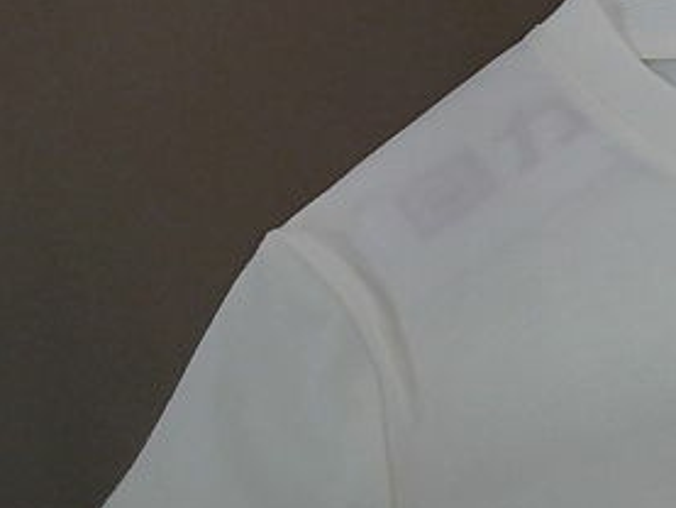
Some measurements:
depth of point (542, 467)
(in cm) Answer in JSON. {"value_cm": 31.7}
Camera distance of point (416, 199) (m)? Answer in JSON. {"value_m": 0.359}
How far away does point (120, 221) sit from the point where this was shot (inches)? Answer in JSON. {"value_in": 15.3}
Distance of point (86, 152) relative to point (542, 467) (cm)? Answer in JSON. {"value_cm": 19.5}
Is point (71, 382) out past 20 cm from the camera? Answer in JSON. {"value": true}
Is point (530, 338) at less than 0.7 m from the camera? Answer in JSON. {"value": true}
